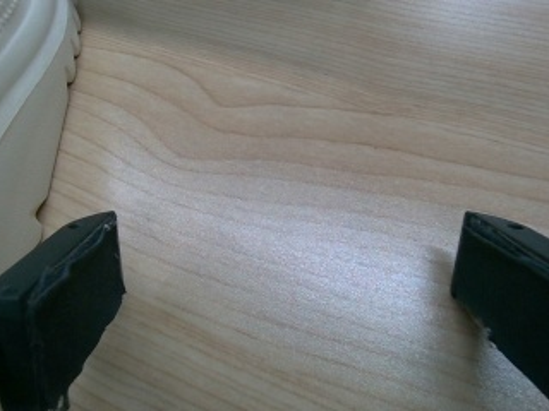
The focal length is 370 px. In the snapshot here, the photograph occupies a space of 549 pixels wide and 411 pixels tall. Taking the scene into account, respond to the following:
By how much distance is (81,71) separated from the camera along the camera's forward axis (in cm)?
15.1

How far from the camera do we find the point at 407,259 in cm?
10.8

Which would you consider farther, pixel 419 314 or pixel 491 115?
pixel 491 115

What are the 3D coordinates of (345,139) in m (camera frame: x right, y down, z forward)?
(0.024, -0.022, 0.127)

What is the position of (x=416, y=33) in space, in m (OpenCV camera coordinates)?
(0.054, -0.066, 0.145)

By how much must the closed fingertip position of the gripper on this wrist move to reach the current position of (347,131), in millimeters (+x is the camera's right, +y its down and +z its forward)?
(22, -32, 16)

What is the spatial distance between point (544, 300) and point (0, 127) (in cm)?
13.9

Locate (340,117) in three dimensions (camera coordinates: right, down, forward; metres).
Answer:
(0.023, -0.031, 0.131)

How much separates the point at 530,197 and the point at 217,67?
11.6 centimetres

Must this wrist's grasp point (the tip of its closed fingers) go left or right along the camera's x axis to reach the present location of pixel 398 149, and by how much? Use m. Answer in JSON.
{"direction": "right", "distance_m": 0.038}

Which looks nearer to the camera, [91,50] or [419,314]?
[419,314]

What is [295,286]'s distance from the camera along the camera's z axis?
10.7 cm

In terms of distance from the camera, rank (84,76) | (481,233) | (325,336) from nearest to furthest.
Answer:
(481,233), (325,336), (84,76)

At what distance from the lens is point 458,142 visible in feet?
0.405

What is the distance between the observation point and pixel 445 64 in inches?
5.42

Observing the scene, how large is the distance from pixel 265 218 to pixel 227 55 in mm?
73

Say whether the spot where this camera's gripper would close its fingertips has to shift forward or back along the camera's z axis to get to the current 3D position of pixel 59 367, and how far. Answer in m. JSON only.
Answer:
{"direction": "back", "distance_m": 0.052}

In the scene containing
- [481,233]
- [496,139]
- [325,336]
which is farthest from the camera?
[496,139]

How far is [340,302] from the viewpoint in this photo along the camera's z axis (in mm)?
104

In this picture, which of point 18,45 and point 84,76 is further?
point 84,76

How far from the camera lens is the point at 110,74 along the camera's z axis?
149 millimetres

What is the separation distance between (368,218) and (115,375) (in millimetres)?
85

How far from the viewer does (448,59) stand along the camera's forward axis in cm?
13.9

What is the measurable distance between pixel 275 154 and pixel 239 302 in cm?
5.0

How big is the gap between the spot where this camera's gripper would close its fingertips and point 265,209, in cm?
0.9

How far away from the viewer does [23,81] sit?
0.118 meters

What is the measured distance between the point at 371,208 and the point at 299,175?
0.025 m
